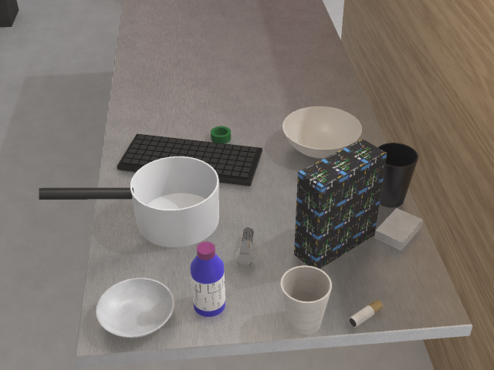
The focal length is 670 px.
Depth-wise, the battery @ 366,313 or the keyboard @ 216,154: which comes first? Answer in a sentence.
The nearer one is the battery.
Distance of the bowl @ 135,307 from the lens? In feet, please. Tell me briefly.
Depth: 3.8 ft.
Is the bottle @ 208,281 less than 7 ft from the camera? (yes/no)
Yes.
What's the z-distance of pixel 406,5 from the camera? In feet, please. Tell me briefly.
Somewhere near 6.1 ft.
